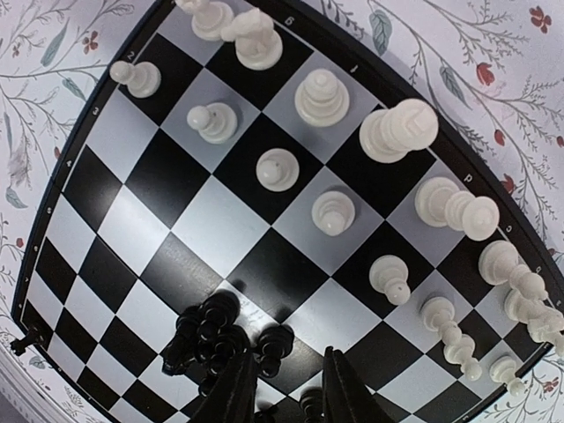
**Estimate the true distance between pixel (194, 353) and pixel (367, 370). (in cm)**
around 8.1 centimetres

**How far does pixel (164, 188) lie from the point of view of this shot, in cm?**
around 12.1 centimetres

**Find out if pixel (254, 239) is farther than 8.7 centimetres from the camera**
yes

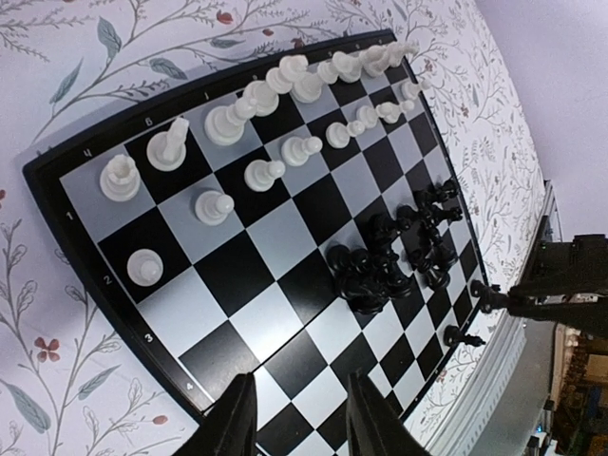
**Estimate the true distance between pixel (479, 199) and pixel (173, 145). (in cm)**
around 33.1 centimetres

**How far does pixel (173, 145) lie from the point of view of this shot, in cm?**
around 11.3 centimetres

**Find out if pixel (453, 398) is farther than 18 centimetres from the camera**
yes

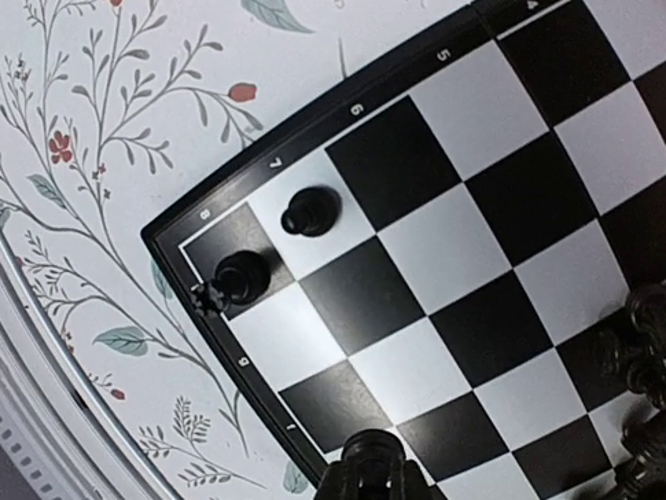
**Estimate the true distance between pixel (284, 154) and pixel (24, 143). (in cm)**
around 14.6 centimetres

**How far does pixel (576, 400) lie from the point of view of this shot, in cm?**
around 14.3 centimetres

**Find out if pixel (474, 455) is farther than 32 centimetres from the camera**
no

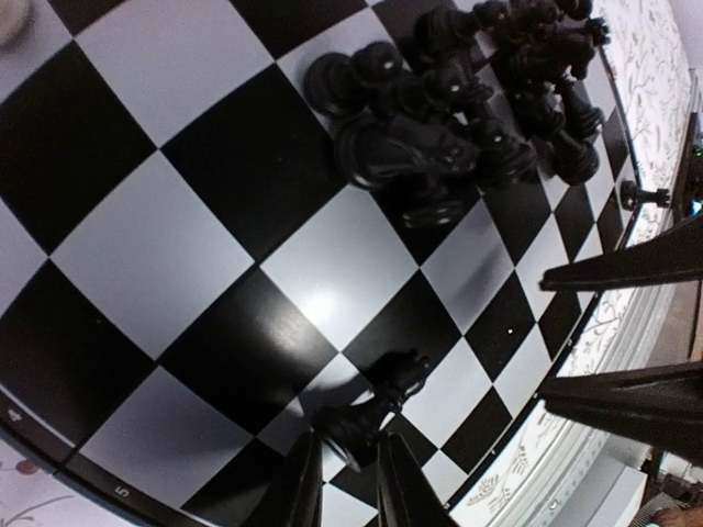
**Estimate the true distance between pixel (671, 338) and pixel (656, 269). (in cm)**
around 48.0 centimetres

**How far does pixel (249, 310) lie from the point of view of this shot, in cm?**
around 8.1 centimetres

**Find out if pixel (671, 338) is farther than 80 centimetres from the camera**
no

